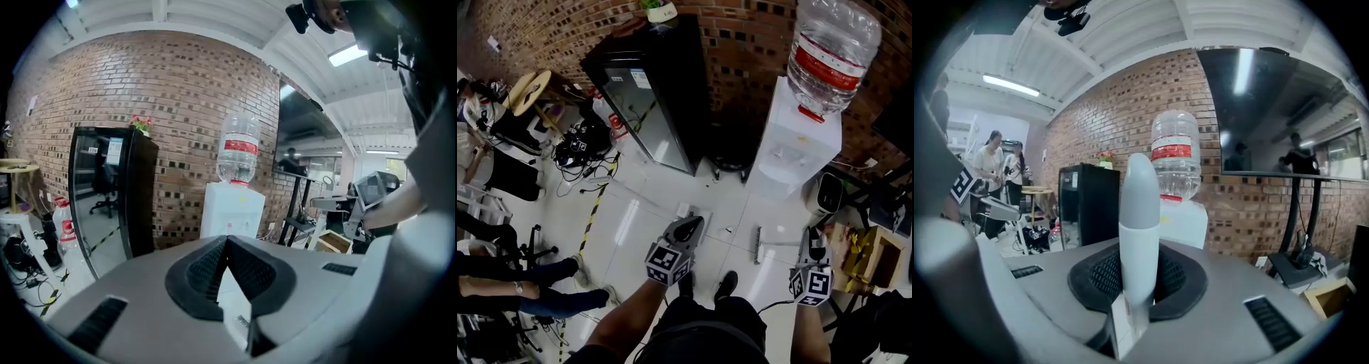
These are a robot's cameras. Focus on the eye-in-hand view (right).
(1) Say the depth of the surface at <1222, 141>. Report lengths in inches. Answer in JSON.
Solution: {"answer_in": 14}
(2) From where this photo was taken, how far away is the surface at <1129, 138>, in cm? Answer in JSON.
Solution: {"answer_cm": 101}
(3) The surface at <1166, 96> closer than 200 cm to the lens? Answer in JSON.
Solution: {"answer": true}
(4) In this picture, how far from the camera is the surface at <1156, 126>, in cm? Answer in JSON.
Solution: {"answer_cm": 53}
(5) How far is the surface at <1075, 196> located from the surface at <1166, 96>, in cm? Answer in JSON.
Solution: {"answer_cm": 115}
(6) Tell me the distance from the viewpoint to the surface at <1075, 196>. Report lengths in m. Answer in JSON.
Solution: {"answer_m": 0.68}
